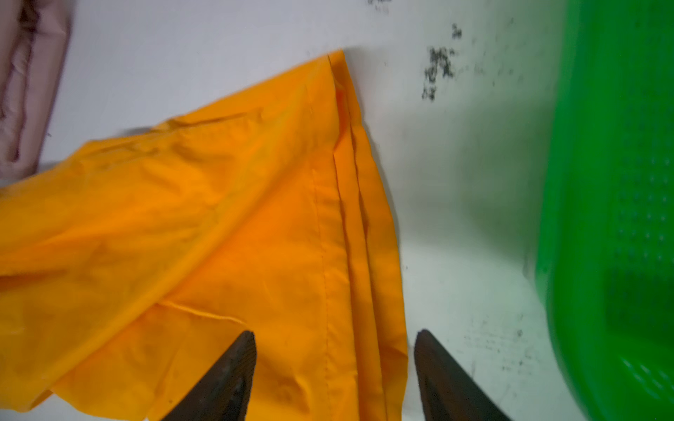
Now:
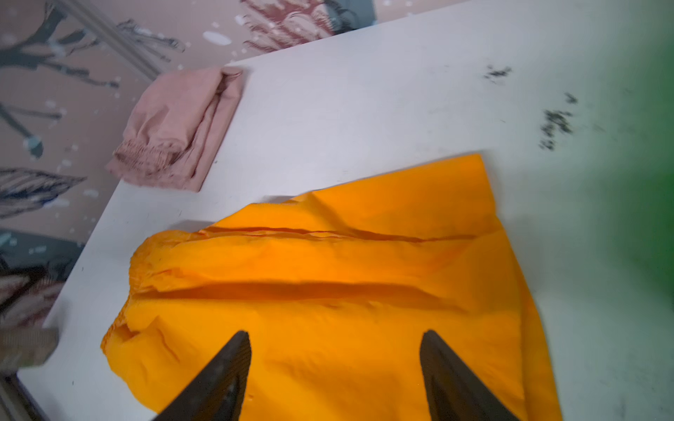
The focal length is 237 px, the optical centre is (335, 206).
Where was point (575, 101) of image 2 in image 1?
[460, 34]
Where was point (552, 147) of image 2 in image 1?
[433, 97]
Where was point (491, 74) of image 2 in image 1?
[375, 0]
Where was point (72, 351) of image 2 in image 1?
out of view
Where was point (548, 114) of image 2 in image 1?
[432, 53]
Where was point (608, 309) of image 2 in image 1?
[470, 278]
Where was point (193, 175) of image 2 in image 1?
[16, 157]
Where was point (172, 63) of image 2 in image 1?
out of view
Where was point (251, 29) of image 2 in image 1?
out of view
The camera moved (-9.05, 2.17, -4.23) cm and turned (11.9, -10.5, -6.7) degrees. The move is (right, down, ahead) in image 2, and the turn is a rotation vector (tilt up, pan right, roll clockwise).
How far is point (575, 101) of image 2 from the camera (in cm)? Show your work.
Match in image 1: (460, 34)
Lens distortion: small, but non-square pixels can throw off triangulation
Depth ≈ 24.4 cm
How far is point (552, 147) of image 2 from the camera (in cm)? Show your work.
Match in image 1: (433, 97)
Lens distortion: small, but non-square pixels can throw off triangulation
Depth ≈ 23.7 cm
